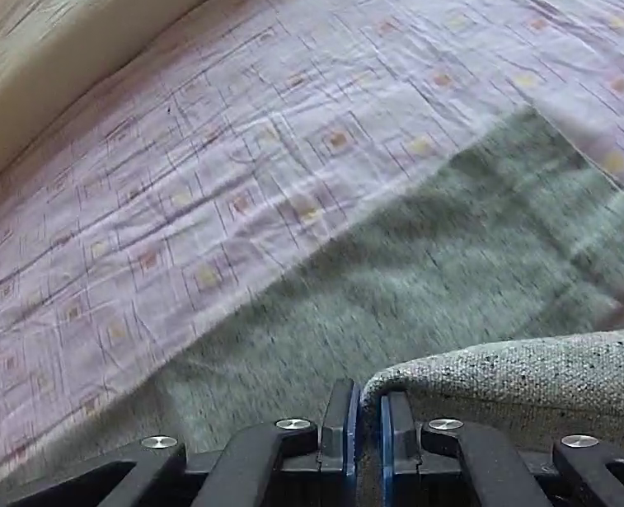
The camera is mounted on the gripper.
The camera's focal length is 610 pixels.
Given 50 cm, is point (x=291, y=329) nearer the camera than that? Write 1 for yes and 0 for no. 1
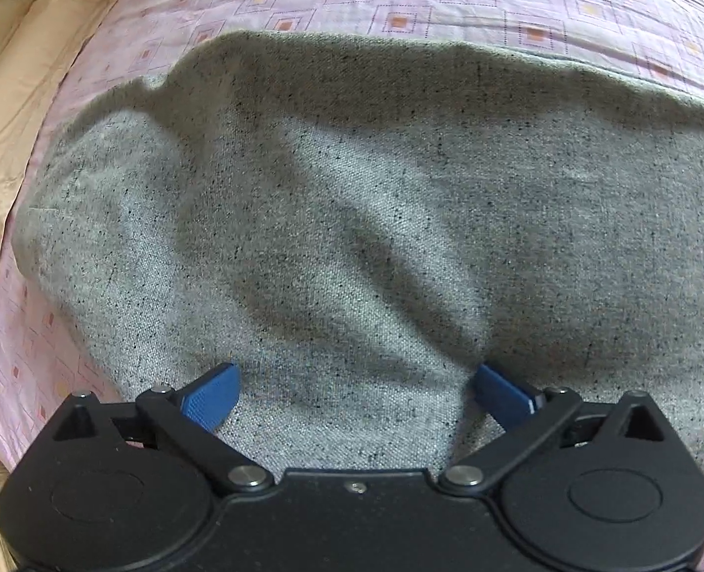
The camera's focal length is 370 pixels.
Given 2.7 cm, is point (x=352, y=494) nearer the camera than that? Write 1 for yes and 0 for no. 0
